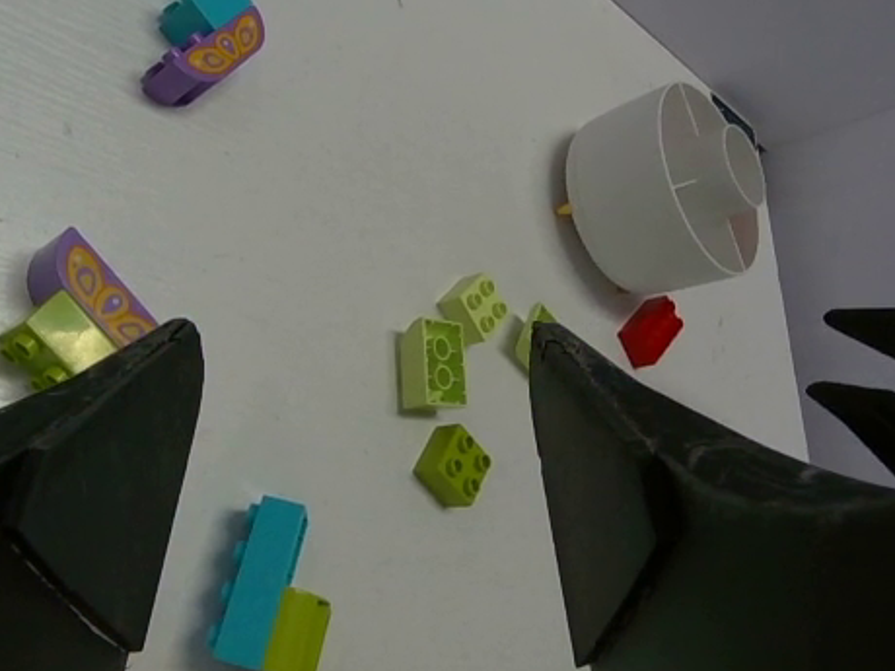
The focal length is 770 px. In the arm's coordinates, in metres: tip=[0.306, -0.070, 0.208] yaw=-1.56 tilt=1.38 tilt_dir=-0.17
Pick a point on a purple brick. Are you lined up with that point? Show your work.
Purple brick: pixel (191, 69)
Where the gripper would land if lowered straight down: (7, 454)
Error right in the image ≈ 0.032 m
Error up in the image ≈ 0.170 m
Image right, in the arm's axes = (cos(yaw), sin(yaw)) = (cos(-1.56), sin(-1.56)) = (0.011, -1.000)
Image up, in the arm's axes = (-sin(yaw), cos(yaw)) = (1.000, 0.011)
Move = error right * image right + error up * image up = 0.032 * (0.011, -1.000) + 0.170 * (1.000, 0.011) = (0.170, -0.030) m
New position = tip + move = (0.306, -0.070) + (0.170, -0.030) = (0.476, -0.100) m
Length of the move = sqrt(0.170^2 + (-0.030)^2) = 0.173 m
Lined up (within 0.02 m)? 0.173 >= 0.02, so no
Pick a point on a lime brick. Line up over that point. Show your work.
Lime brick: pixel (454, 467)
Where the gripper would land if lowered straight down: (7, 454)
Error right in the image ≈ 0.214 m
Error up in the image ≈ 0.016 m
Image right, in the arm's axes = (cos(yaw), sin(yaw)) = (cos(-1.56), sin(-1.56)) = (0.011, -1.000)
Image up, in the arm's axes = (-sin(yaw), cos(yaw)) = (1.000, 0.011)
Move = error right * image right + error up * image up = 0.214 * (0.011, -1.000) + 0.016 * (1.000, 0.011) = (0.018, -0.214) m
New position = tip + move = (0.306, -0.070) + (0.018, -0.214) = (0.324, -0.284) m
Length of the move = sqrt(0.018^2 + (-0.214)^2) = 0.215 m
Lined up already (within 0.02 m)? 0.215 >= 0.02, so no
